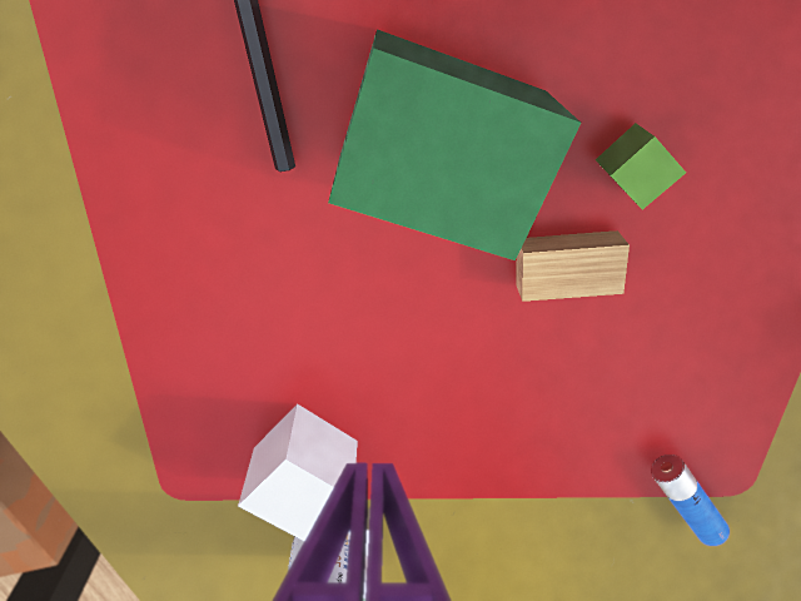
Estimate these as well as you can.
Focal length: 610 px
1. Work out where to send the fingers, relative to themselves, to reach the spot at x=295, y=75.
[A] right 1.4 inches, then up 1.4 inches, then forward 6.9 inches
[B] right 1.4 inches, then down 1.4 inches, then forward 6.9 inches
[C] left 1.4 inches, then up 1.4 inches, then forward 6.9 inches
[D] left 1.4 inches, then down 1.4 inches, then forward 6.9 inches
[C] left 1.4 inches, then up 1.4 inches, then forward 6.9 inches
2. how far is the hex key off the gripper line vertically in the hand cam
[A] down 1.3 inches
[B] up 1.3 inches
[B] up 1.3 inches
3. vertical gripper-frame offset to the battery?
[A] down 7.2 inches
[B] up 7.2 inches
[A] down 7.2 inches
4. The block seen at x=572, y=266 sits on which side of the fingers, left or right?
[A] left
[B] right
[B] right
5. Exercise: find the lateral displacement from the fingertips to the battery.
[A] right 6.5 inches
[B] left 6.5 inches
[A] right 6.5 inches
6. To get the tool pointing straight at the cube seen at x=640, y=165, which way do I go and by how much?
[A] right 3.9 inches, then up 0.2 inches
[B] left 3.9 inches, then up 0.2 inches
[A] right 3.9 inches, then up 0.2 inches
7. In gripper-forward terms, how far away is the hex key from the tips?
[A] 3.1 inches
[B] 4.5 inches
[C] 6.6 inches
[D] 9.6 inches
[C] 6.6 inches
